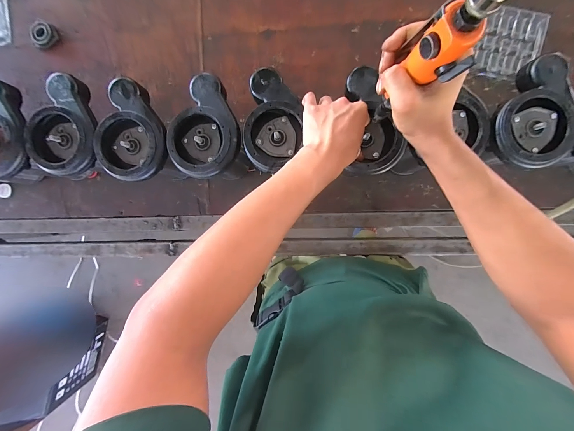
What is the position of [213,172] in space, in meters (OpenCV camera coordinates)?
(-0.125, -0.074, 0.431)

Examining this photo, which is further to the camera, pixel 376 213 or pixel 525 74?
pixel 376 213

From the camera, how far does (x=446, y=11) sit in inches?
7.89

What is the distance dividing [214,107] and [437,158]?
34.1 centimetres

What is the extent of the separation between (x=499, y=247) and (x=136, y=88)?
0.58 metres

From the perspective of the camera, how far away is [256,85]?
416 millimetres

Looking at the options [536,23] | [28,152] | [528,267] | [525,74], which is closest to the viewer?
[528,267]

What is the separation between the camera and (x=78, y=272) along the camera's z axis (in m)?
1.46

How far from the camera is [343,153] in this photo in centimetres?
30.7

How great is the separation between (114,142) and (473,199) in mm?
555

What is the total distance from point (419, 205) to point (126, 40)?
81.0 cm

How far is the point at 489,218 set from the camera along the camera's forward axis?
0.28 metres

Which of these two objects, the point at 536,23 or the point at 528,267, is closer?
the point at 528,267

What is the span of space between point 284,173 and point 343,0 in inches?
21.80

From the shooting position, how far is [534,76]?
389 millimetres

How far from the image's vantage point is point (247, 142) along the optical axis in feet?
1.36

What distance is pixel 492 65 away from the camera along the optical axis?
1.808 ft

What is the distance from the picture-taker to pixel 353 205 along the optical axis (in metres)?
0.59

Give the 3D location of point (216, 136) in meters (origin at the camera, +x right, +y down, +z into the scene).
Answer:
(-0.124, -0.138, 0.440)

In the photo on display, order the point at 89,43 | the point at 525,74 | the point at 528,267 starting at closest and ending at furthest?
the point at 528,267
the point at 525,74
the point at 89,43

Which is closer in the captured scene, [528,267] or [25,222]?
[528,267]

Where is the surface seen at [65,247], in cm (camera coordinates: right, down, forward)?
(-53.8, 7.9, 61.6)

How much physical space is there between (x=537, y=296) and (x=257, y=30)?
0.70 metres
